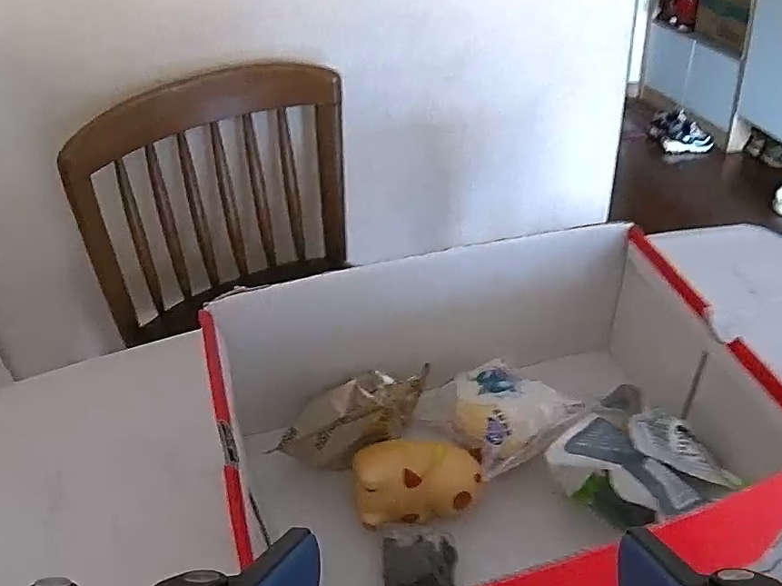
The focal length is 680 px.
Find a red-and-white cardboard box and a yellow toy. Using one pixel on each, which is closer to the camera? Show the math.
Red-and-white cardboard box: at (590, 312), depth ≈ 46.8 cm
Yellow toy: at (409, 480), depth ≈ 35.5 cm
Compare the depths: 35.5 < 46.8
Answer: yellow toy
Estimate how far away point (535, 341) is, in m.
0.467
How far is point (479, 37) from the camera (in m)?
1.071
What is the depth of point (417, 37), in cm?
102.7
